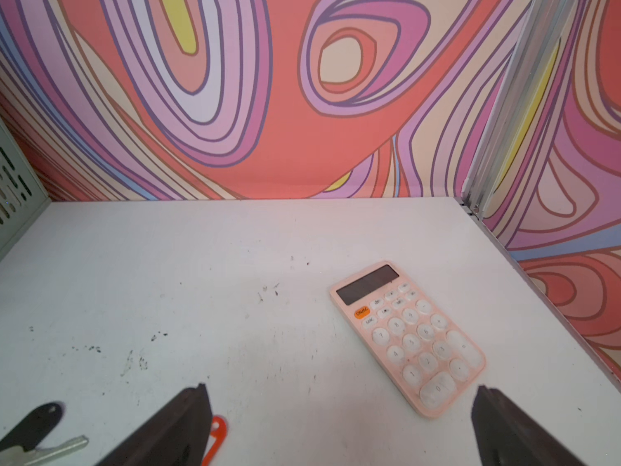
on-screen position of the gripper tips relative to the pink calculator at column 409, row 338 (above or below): below
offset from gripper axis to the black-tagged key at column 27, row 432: 0.22 m left, 0.10 m down
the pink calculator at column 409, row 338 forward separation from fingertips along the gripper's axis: 0.13 m
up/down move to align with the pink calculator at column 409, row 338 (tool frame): 0.10 m down
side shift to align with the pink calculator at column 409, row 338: 0.06 m right
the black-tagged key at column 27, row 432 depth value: 0.19 m
